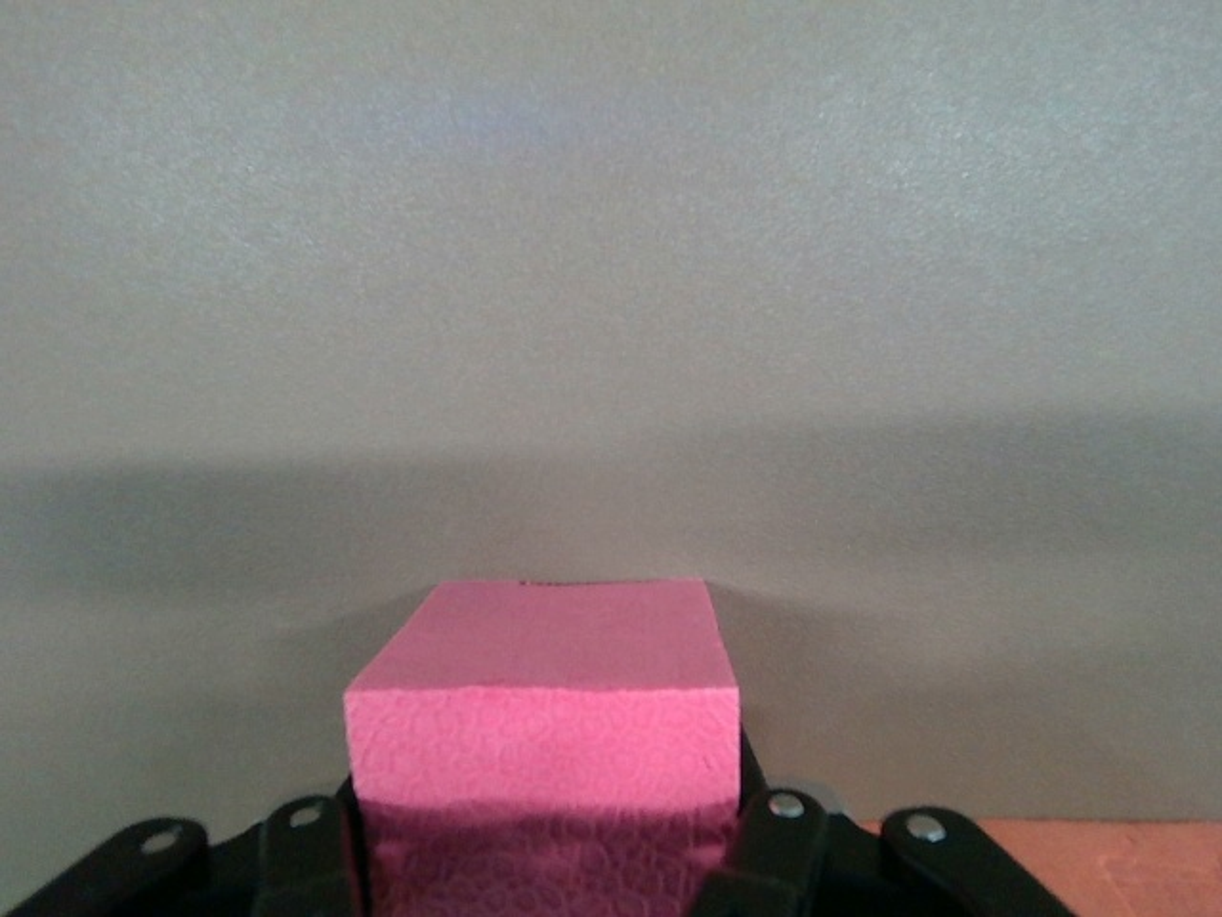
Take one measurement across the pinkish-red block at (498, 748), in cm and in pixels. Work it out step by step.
True span ~ 6.1 cm
Edge pixels: (350, 748), (737, 748)
Apparent span = 737 - 350 = 387 px
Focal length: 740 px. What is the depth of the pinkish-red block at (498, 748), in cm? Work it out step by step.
Distance from the camera = focal length * true span / apparent span = 740 * 6.1 / 387 = 11.7 cm
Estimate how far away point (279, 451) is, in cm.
16.7
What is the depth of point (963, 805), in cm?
17.7
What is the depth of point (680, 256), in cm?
15.7
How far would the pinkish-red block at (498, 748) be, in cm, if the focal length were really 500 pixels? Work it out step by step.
Distance from the camera = focal length * true span / apparent span = 500 * 6.1 / 387 = 7.9 cm
